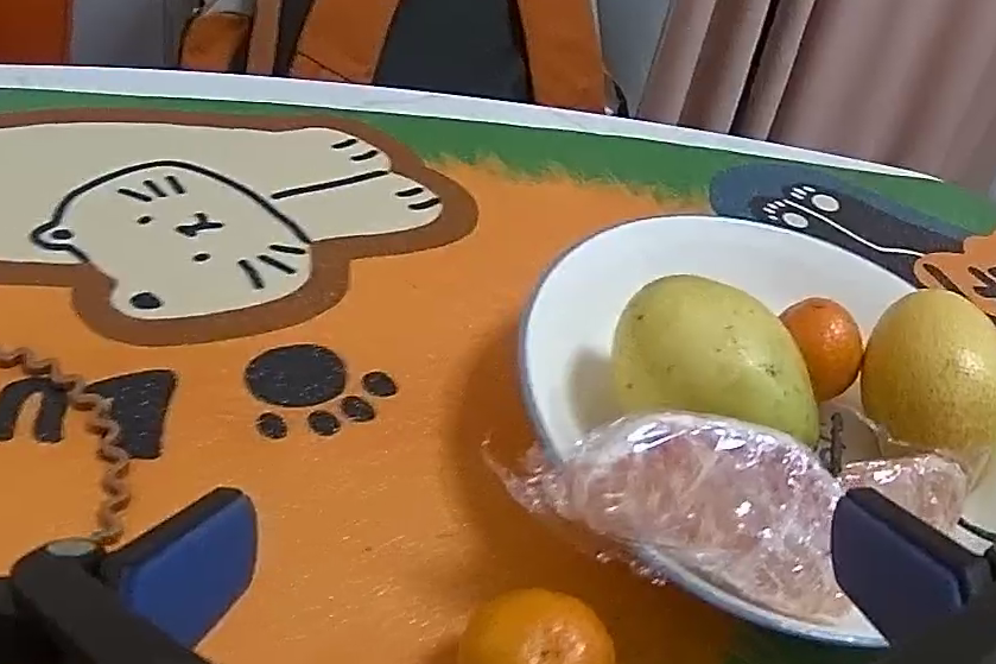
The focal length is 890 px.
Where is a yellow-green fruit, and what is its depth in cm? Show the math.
Pixel: (698, 343)
Edges: (614, 336), (804, 369)
Span in pixels = √((804 − 614)² + (369 − 336)²) = 193 px
Real span ≈ 6.3 cm
Depth = focal length × real span / span in pixels = 890 × 6.3 / 193 = 29.1 cm
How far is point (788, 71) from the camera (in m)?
1.69
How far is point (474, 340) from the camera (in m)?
0.34
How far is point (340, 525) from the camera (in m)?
0.26
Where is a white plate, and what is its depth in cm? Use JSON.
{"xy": [572, 311], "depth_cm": 31.0}
